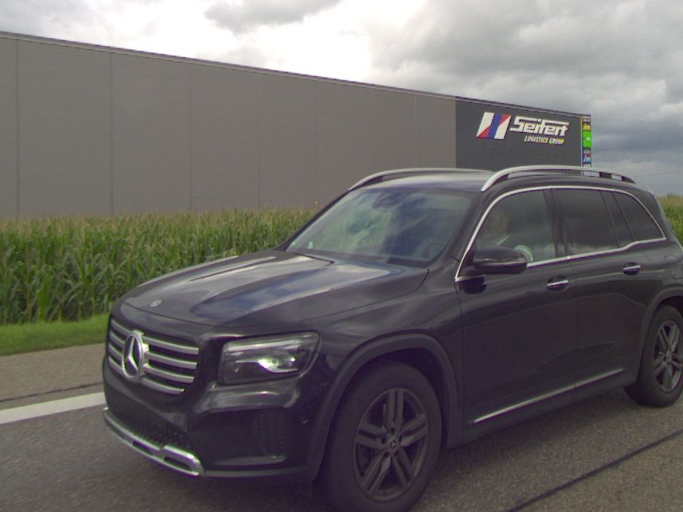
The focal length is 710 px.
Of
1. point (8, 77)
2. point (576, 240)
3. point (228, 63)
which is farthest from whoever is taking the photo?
point (228, 63)

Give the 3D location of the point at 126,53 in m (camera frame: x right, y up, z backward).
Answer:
(-18.04, 16.32, -57.84)

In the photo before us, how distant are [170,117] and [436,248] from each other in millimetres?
58640

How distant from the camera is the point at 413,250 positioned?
5.70 meters

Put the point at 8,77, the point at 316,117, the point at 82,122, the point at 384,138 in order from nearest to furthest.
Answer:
the point at 8,77, the point at 82,122, the point at 316,117, the point at 384,138

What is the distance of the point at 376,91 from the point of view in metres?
76.9

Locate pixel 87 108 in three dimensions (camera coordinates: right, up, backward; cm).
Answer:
(-2042, 1140, -5602)

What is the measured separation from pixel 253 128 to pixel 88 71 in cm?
1636

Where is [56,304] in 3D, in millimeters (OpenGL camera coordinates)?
(-5126, -824, -12789)

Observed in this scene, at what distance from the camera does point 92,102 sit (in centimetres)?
5635

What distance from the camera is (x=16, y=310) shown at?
12.1 meters

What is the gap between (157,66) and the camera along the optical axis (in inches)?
2351

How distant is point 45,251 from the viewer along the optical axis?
1294 cm

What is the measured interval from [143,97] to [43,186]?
11100 millimetres

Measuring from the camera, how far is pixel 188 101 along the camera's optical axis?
203 ft

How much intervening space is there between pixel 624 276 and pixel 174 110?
5991 centimetres

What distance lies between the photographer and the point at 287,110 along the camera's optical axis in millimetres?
69248

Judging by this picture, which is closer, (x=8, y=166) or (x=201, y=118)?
(x=8, y=166)

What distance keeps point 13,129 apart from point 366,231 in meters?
54.2

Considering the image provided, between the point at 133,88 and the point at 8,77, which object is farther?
the point at 133,88

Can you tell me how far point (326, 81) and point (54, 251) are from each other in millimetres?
61149

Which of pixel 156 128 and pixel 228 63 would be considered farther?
pixel 228 63

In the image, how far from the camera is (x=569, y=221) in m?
4.94
